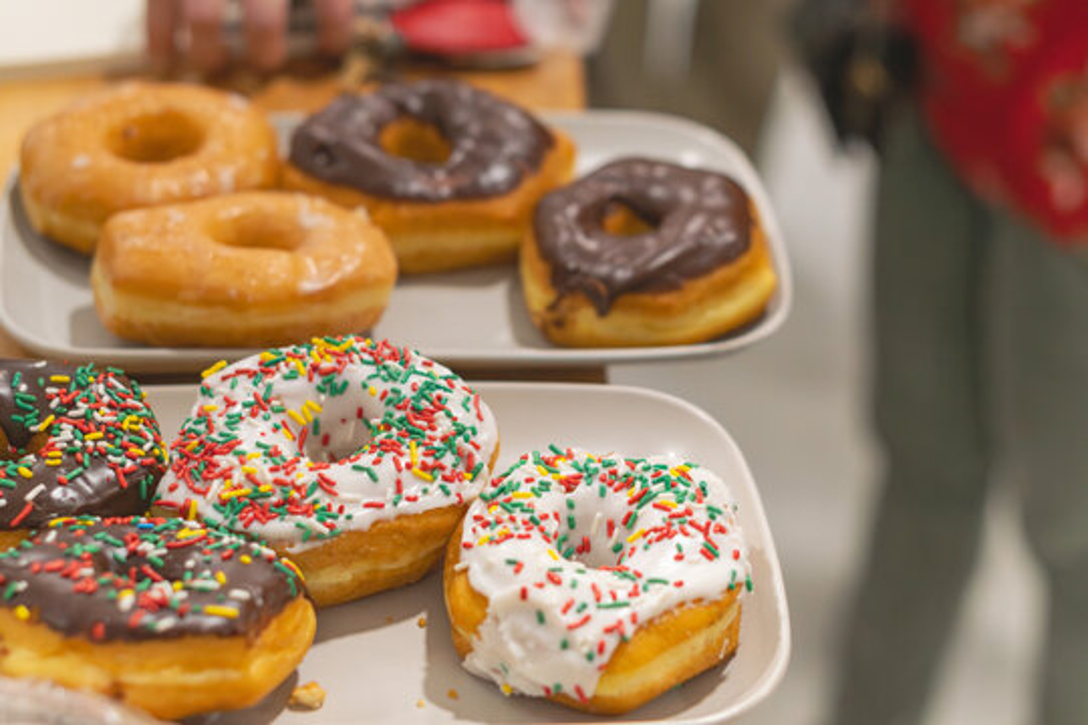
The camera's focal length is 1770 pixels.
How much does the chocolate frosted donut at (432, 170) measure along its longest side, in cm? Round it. 9 cm end to end.
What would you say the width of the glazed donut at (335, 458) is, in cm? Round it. Probably around 9 cm.
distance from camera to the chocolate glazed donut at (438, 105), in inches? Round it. Around 25 in.
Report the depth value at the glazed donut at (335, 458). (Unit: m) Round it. Close to 0.51 m.
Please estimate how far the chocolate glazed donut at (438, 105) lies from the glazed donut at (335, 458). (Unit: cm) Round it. Around 17 cm.
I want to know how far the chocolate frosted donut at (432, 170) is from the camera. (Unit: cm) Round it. 60 cm.
